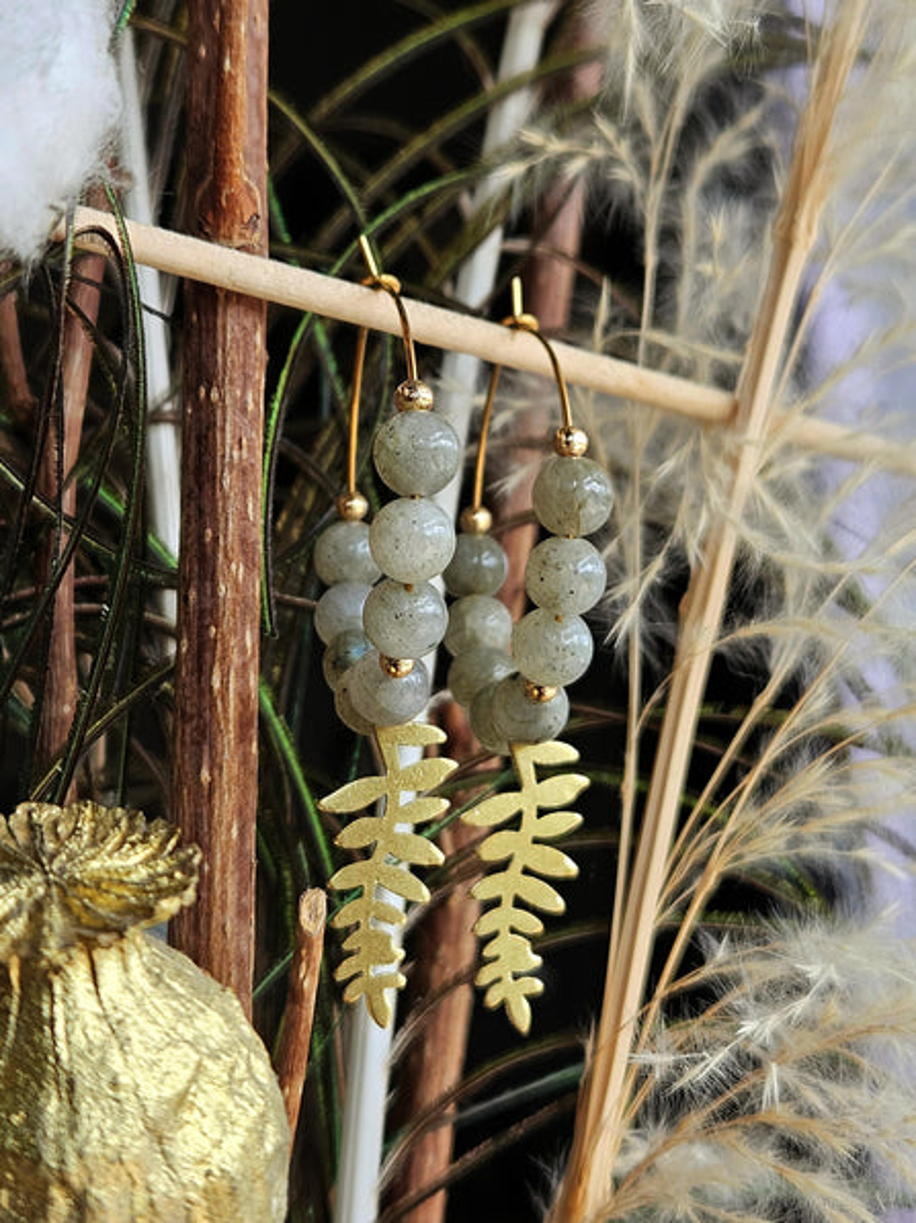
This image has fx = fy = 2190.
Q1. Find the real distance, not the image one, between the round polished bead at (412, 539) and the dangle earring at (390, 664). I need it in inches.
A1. I'd say 0.4 inches.

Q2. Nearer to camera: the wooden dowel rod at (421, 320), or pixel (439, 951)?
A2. Should be the wooden dowel rod at (421, 320).

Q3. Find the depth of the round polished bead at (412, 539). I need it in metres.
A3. Somewhere near 0.165 metres.

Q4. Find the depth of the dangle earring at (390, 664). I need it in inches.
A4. About 6.6 inches from the camera.

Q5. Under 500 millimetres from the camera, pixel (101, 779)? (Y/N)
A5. Y

